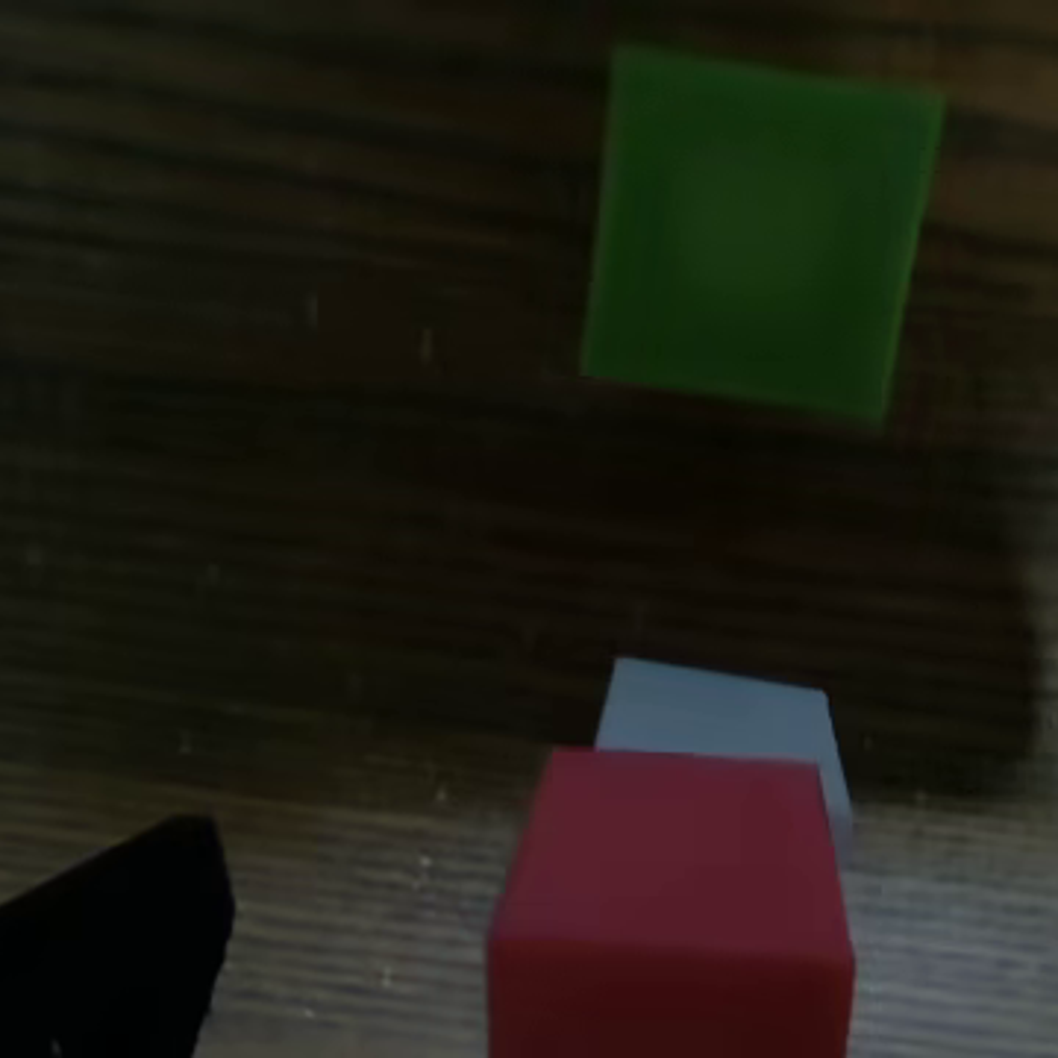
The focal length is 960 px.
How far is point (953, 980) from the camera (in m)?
0.125
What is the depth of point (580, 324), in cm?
10.5
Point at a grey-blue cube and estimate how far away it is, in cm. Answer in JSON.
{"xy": [724, 721], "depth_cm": 11.0}
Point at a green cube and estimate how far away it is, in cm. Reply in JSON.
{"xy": [762, 227], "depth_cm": 7.6}
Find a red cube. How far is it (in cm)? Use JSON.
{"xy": [671, 941], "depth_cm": 6.6}
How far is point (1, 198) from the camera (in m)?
0.103
